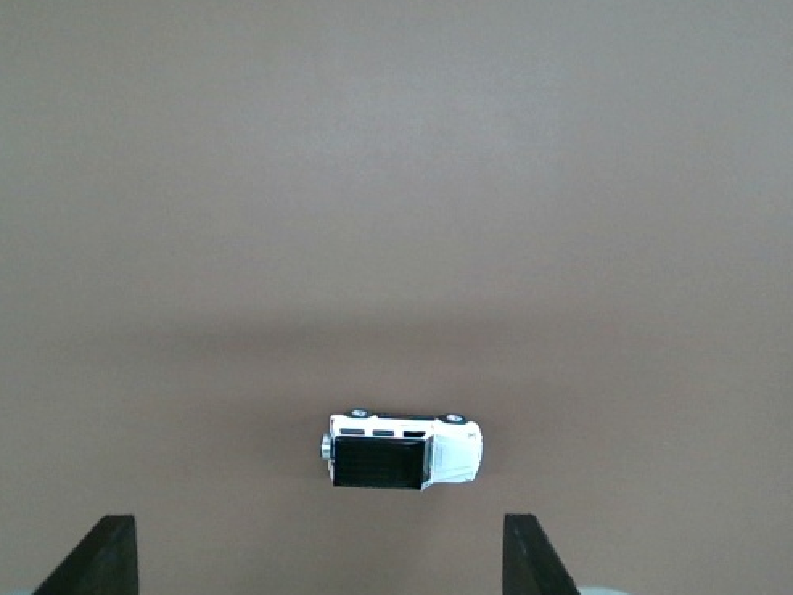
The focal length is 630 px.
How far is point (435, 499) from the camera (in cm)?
54.4
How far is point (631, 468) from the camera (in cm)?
53.4
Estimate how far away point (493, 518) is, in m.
0.54
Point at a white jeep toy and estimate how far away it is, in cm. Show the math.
Location: (372, 449)
Edge pixels: (322, 446), (481, 453)
Size in pixels = √((481 − 322)² + (453 − 446)²) = 159 px
Real size ≈ 13.0 cm
Distance = focal length × real size ÷ size in pixels = 630 × 13.0 ÷ 159 = 51.5 cm
